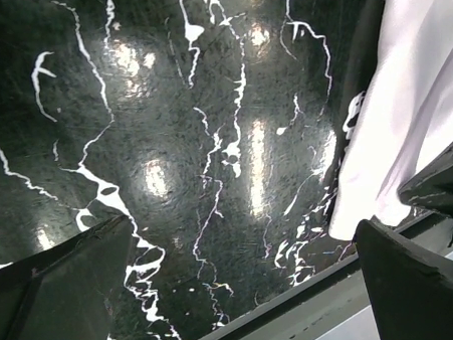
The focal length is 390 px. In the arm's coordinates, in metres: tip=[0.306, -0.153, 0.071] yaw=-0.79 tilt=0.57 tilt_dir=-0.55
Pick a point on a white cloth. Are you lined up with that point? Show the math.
White cloth: pixel (436, 48)
Where the gripper would land: (179, 140)
Gap right in the picture ≈ 0.165 m
Gap up in the picture ≈ 0.013 m
Picture right, in the arm's axes = (cos(yaw), sin(yaw)) = (cos(-0.79), sin(-0.79)) = (0.704, -0.710)
Picture up, in the arm's axes = (-sin(yaw), cos(yaw)) = (0.710, 0.704)
Move = gap right × picture right + gap up × picture up = 0.165 × (0.704, -0.710) + 0.013 × (0.710, 0.704) = (0.125, -0.108) m
Goal = tip + move = (0.306, -0.153) + (0.125, -0.108) = (0.431, -0.261) m
Length of the move = √(0.125² + (-0.108)²) = 0.165 m
Lined up (within 0.02 m)? 0.165 ≥ 0.02, so no
